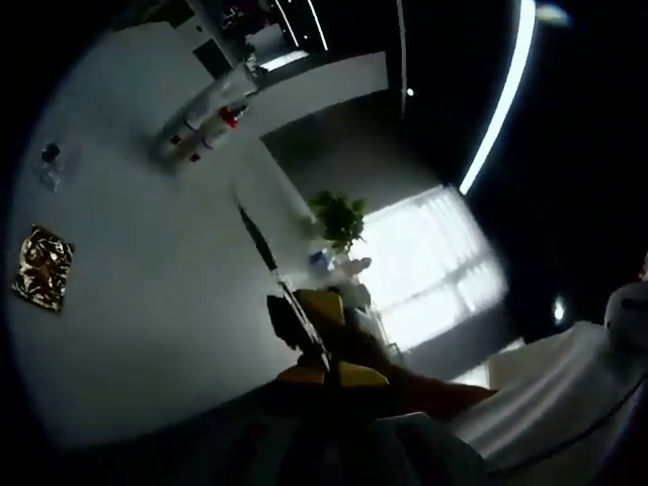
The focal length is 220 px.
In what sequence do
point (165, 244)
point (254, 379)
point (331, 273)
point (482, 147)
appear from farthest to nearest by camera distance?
point (482, 147) → point (331, 273) → point (254, 379) → point (165, 244)

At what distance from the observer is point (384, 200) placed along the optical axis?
99.83 inches

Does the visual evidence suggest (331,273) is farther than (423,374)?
No

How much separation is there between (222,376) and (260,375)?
84mm

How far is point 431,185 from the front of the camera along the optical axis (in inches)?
97.81

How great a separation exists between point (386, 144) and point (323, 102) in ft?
3.531

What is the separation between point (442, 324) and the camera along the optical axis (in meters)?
2.141

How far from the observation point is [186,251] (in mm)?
244

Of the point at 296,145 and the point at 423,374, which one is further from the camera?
the point at 296,145

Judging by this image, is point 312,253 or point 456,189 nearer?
point 312,253

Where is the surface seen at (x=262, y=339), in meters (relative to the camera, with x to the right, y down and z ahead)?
(-0.123, 0.131, 0.340)

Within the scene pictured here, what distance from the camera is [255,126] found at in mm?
2177

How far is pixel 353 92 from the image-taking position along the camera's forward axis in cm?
214.8

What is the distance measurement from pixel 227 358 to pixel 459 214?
2850mm

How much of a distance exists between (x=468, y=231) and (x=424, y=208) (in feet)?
2.110

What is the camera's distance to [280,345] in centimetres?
39.0

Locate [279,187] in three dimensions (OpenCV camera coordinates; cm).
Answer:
(-27.9, -39.1, 103.0)

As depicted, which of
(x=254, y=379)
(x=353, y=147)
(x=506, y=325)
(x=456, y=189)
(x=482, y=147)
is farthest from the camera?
(x=353, y=147)

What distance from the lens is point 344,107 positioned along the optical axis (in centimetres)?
289.2

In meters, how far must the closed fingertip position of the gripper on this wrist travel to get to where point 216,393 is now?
0.176

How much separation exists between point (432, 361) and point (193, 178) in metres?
2.567

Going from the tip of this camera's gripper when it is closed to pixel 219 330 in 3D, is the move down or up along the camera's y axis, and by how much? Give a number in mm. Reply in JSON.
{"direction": "down", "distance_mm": 39}

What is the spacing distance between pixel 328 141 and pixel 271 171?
2.266 meters

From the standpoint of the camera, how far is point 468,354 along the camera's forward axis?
200.6 centimetres

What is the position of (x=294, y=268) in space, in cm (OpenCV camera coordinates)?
(-13.2, 1.6, 69.8)

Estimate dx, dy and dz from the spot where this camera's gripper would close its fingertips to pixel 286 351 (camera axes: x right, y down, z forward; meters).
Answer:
(-0.093, 0.125, 0.270)

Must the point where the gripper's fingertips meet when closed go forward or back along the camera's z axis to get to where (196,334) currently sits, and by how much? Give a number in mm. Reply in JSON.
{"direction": "forward", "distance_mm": 81}
